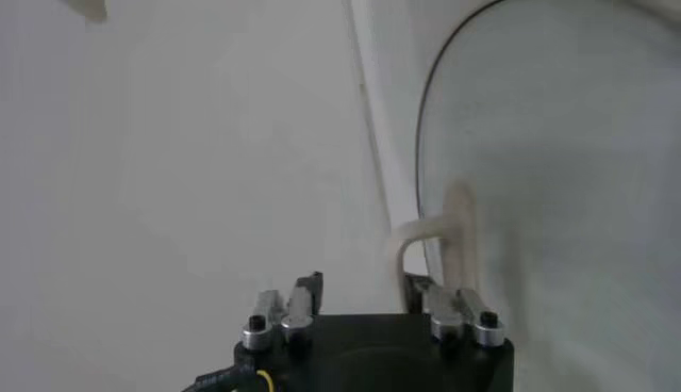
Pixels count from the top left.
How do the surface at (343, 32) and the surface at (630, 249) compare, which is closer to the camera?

surface at (630, 249)

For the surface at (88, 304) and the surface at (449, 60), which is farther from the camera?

surface at (88, 304)

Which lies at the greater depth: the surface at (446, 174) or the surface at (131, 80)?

surface at (131, 80)

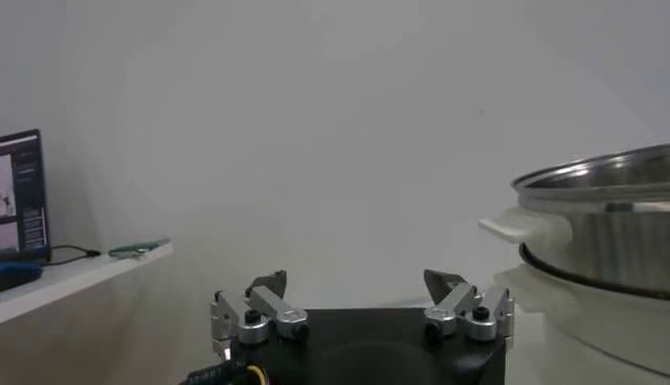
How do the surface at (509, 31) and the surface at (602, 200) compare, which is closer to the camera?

surface at (602, 200)

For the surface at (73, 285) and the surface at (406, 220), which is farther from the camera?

surface at (406, 220)

